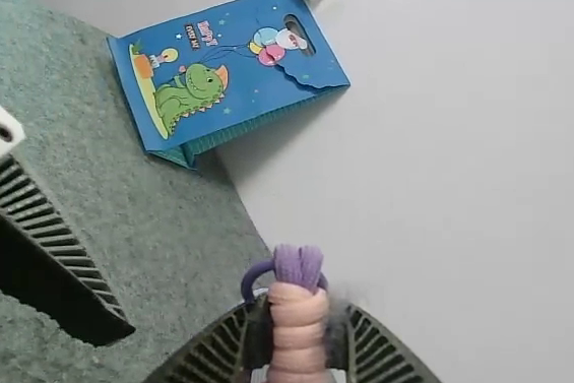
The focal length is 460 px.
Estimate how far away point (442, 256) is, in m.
0.519
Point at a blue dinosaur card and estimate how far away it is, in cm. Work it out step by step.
Location: (231, 63)
Endpoints: (129, 109), (324, 37)
Span in the image = √((324 - 129)² + (109 - 37)²) = 208 px
True span ≈ 26.7 cm
Distance from the camera = focal length × true span / span in the image = 460 × 26.7 / 208 = 59.0 cm
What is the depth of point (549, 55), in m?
0.484
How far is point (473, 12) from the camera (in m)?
0.526
